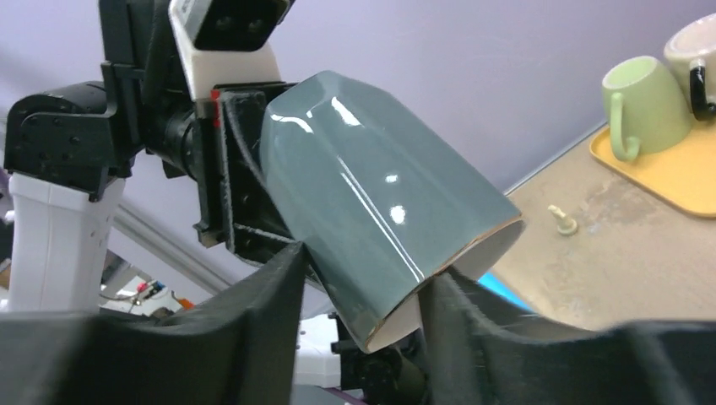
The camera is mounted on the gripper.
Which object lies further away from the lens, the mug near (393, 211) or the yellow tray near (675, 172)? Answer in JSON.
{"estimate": "yellow tray"}
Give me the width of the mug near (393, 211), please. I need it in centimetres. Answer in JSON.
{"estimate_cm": 6.4}
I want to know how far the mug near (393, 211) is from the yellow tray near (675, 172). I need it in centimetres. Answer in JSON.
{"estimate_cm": 47.3}
